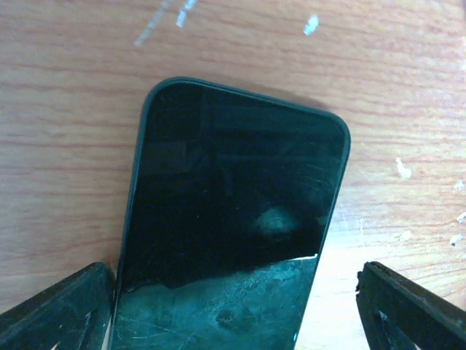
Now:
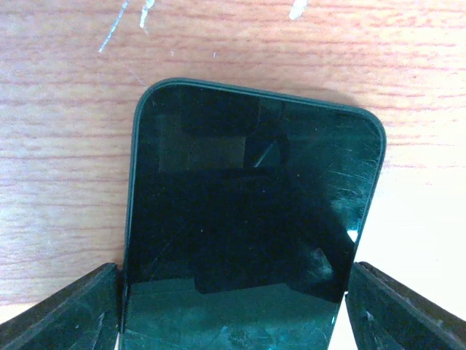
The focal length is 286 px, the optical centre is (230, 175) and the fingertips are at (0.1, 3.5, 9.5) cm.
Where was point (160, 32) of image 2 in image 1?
[195, 32]
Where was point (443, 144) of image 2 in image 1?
[406, 143]
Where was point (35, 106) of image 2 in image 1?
[63, 93]
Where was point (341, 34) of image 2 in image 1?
[341, 51]
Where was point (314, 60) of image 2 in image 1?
[320, 70]
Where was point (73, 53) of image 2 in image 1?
[109, 44]
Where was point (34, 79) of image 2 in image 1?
[66, 66]
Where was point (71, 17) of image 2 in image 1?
[111, 9]
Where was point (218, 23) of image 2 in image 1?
[246, 31]
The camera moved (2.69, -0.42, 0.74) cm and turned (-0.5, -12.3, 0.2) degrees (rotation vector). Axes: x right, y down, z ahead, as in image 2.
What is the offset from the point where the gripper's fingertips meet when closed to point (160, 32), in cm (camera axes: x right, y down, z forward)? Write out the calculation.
In image 1: (195, 32)
Lens distortion: small
With the camera's turn undone = (195, 32) rotated by (0.5, 12.3, -0.2) degrees = (256, 29)
Shift in x = 256 − 160 = 96 px
Pixels from centre = 256 − 230 = 26 px
Depth = (focal length × move right − pixels from centre × move ahead) ÷ shift = (286 × 2.69 − 26 × 0.74) ÷ 96 = (769.34 − 19.24) ÷ 96 = 750.1 ÷ 96 = 7.8 cm
Right of the camera = (x − centre x) × depth ÷ focal length = (160 − 230) × 7.8 ÷ 286 = -1.9 cm
Down from the camera = (y − centre y) × depth ÷ focal length = (32 − 175) × 7.8 ÷ 286 = -3.9 cm
From the fingertips = (right, down, depth) − fingertips = (-1.9, -3.9, 7.8) − (0.1, 3.5, 9.5) = (-2.0, -7.4, -1.7) cm
Between the fingers? no
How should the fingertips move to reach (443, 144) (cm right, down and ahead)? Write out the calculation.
In image 1: (406, 143)
Lens distortion: small
With the camera's turn undone = (406, 143) rotated by (0.5, 12.3, -0.2) degrees = (505, 134)
Shift in x = 505 − 443 = 62 px
Pixels from centre = 505 − 230 = 275 px
Depth = (focal length × move right − pixels from centre × move ahead) ÷ shift = (286 × 2.69 − 275 × 0.74) ÷ 62 = (769.34 − 203.5) ÷ 62 = 565.84 ÷ 62 = 9.1 cm
Right of the camera = (x − centre x) × depth ÷ focal length = (443 − 230) × 9.1 ÷ 286 = 6.8 cm
Down from the camera = (y − centre y) × depth ÷ focal length = (144 − 175) × 9.1 ÷ 286 = -1.0 cm
From the fingertips = (right, down, depth) − fingertips = (6.8, -1.0, 9.1) − (0.1, 3.5, 9.5) = (6.7, -4.5, -0.4) cm
Between the fingers? no
